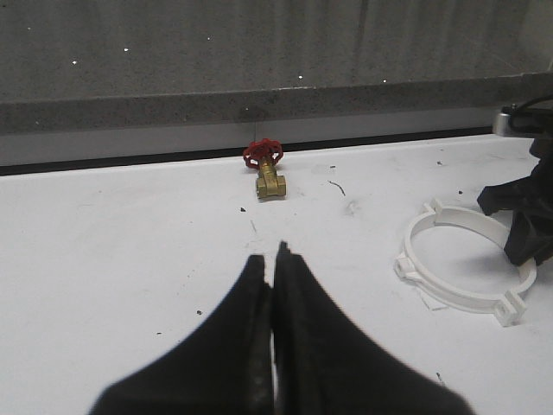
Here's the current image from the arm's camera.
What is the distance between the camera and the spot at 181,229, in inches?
18.2 in

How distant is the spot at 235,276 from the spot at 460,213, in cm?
25.6 cm

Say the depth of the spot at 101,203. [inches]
19.4 in

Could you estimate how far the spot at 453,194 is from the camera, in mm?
526 mm

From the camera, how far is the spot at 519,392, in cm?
32.8 cm

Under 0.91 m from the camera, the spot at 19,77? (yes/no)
Yes

